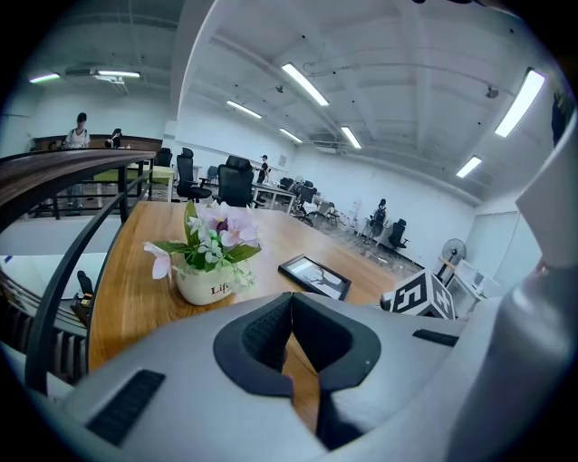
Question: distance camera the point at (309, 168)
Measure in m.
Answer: ~5.98 m

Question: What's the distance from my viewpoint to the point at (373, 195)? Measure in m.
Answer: ~4.57 m

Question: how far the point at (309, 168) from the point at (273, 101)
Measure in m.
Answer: ~3.24 m

